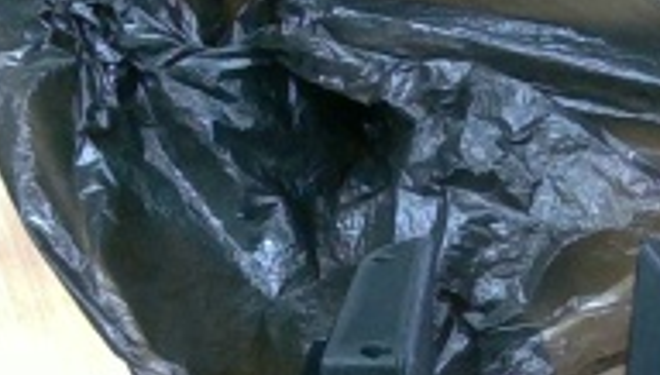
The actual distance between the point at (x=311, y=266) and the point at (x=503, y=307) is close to 4.2 cm.
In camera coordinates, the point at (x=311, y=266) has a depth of 14.3 cm.
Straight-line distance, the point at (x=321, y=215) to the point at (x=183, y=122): 4.0 cm.
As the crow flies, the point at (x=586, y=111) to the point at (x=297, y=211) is 6.0 cm.
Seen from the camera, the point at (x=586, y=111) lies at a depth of 13.5 cm.
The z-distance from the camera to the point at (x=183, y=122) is 17.2 cm.
